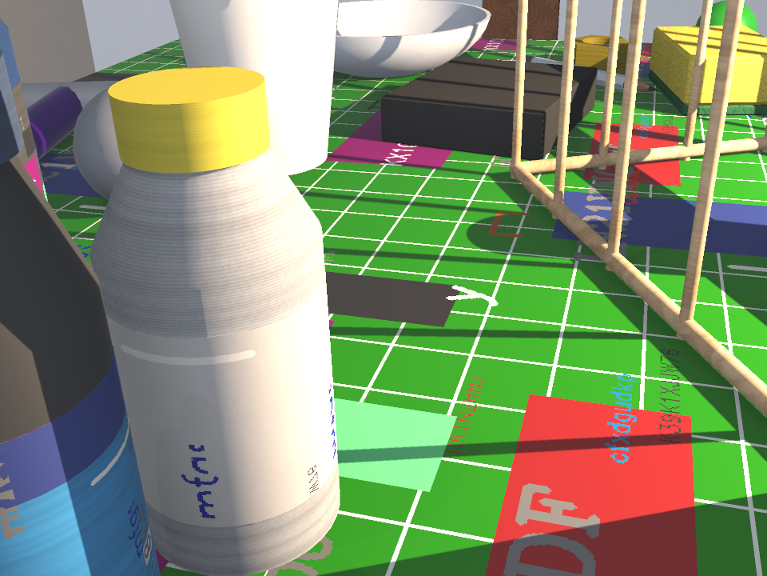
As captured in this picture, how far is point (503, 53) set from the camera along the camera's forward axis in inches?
26.49

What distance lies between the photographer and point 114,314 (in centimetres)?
16.8

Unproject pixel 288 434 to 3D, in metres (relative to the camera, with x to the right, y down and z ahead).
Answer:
(-0.020, 0.031, 0.181)

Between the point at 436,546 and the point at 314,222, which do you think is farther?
the point at 436,546

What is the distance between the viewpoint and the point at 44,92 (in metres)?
0.506

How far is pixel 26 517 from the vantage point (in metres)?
0.126

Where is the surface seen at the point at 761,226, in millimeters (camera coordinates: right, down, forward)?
(160, -26, 356)

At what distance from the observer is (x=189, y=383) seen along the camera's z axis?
16.7 centimetres

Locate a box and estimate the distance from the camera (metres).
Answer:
(484, 107), 0.440 metres

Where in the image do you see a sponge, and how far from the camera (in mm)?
[680, 66], 507 mm

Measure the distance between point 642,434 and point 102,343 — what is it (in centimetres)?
15.7

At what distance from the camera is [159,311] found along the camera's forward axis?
16.1 cm

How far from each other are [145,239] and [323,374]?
50 mm

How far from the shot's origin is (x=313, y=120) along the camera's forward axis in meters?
0.424

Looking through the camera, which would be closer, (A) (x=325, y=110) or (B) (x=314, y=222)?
(B) (x=314, y=222)

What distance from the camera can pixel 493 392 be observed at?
0.254m

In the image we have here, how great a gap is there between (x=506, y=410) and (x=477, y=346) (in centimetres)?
3.7

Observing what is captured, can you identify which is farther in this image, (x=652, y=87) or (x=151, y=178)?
(x=652, y=87)

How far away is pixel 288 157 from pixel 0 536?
0.318 metres
